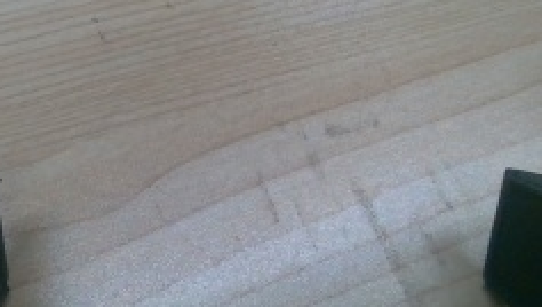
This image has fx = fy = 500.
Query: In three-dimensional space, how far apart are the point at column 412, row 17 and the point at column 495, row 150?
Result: 0.039 m
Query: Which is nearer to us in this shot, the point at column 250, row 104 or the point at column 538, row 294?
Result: the point at column 538, row 294
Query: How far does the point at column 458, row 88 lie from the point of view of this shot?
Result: 0.124 m
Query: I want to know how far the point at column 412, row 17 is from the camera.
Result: 0.132 m
